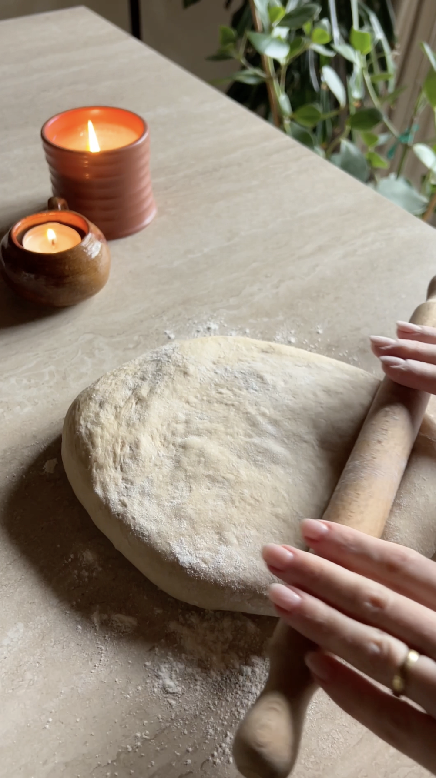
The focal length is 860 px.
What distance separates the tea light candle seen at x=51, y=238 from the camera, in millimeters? 563 millimeters
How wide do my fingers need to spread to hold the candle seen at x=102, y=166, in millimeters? 98 millimeters
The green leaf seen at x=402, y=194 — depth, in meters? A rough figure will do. 0.84 meters
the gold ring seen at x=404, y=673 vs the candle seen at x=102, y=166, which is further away The candle
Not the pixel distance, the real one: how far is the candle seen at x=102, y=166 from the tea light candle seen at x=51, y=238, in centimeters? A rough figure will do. 7 centimeters
